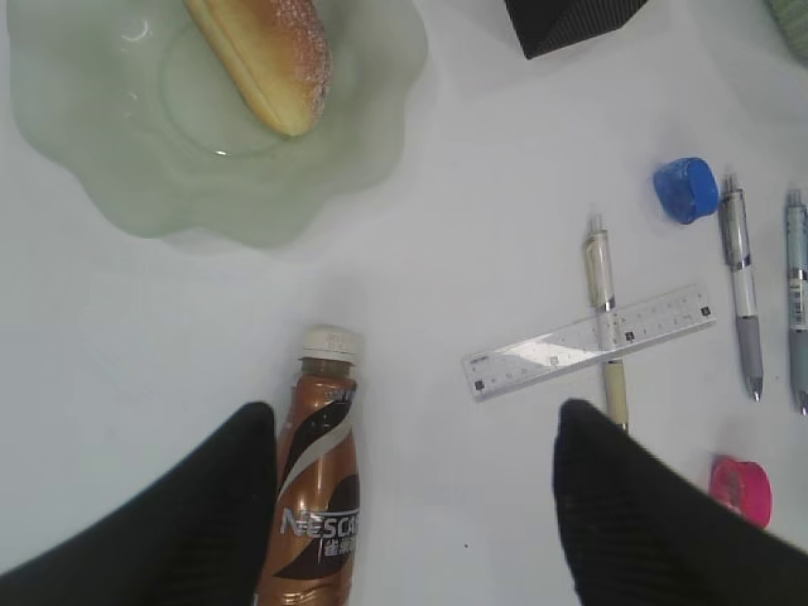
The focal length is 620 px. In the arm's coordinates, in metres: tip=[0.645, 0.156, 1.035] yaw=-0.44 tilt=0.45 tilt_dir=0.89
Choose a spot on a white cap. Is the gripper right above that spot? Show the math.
White cap: pixel (323, 341)
Spot straight below the gripper: (362, 361)
Gap right in the picture ≈ -0.024 m
Gap up in the picture ≈ 0.013 m
Picture right, in the arm's axes = (cos(yaw), sin(yaw)) = (cos(-0.44), sin(-0.44)) = (0.905, -0.426)
Picture up, in the arm's axes = (-sin(yaw), cos(yaw)) = (0.426, 0.905)
Move = gap right × picture right + gap up × picture up = -0.024 × (0.905, -0.426) + 0.013 × (0.426, 0.905) = (-0.016, 0.022) m
New position = tip + move = (0.645, 0.156) + (-0.016, 0.022) = (0.629, 0.178) m
Length of the move = √((-0.016)² + 0.022²) = 0.027 m
Lined up (within 0.02 m)? 0.027 ≥ 0.02, so no
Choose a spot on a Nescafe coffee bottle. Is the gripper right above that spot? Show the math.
Nescafe coffee bottle: pixel (316, 527)
Spot straight below the gripper: (362, 361)
Gap right in the picture ≈ -0.026 m
Gap up in the picture ≈ -0.082 m
Picture right, in the arm's axes = (cos(yaw), sin(yaw)) = (cos(-0.44), sin(-0.44)) = (0.905, -0.426)
Picture up, in the arm's axes = (-sin(yaw), cos(yaw)) = (0.426, 0.905)
Move = gap right × picture right + gap up × picture up = -0.026 × (0.905, -0.426) + (-0.082) × (0.426, 0.905) = (-0.058, -0.063) m
New position = tip + move = (0.645, 0.156) + (-0.058, -0.063) = (0.587, 0.093) m
Length of the move = √((-0.058)² + (-0.063)²) = 0.086 m
Lined up (within 0.02 m)? 0.086 ≥ 0.02, so no
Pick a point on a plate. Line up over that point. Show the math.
Plate: pixel (124, 97)
Spot straight below the gripper: (362, 361)
Gap right in the picture ≈ -0.143 m
Gap up in the picture ≈ 0.155 m
Picture right, in the arm's axes = (cos(yaw), sin(yaw)) = (cos(-0.44), sin(-0.44)) = (0.905, -0.426)
Picture up, in the arm's axes = (-sin(yaw), cos(yaw)) = (0.426, 0.905)
Move = gap right × picture right + gap up × picture up = -0.143 × (0.905, -0.426) + 0.155 × (0.426, 0.905) = (-0.063, 0.201) m
New position = tip + move = (0.645, 0.156) + (-0.063, 0.201) = (0.582, 0.357) m
Length of the move = √((-0.063)² + 0.201²) = 0.211 m
Lined up to begin with (within 0.02 m)? 0.211 ≥ 0.02, so no
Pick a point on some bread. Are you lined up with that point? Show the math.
Bread: pixel (270, 44)
Spot straight below the gripper: (362, 361)
Gap right in the picture ≈ -0.053 m
Gap up in the picture ≈ 0.171 m
Picture right, in the arm's axes = (cos(yaw), sin(yaw)) = (cos(-0.44), sin(-0.44)) = (0.905, -0.426)
Picture up, in the arm's axes = (-sin(yaw), cos(yaw)) = (0.426, 0.905)
Move = gap right × picture right + gap up × picture up = -0.053 × (0.905, -0.426) + 0.171 × (0.426, 0.905) = (0.025, 0.177) m
New position = tip + move = (0.645, 0.156) + (0.025, 0.177) = (0.670, 0.333) m
Length of the move = √(0.025² + 0.177²) = 0.179 m
Lined up (within 0.02 m)? 0.179 ≥ 0.02, so no
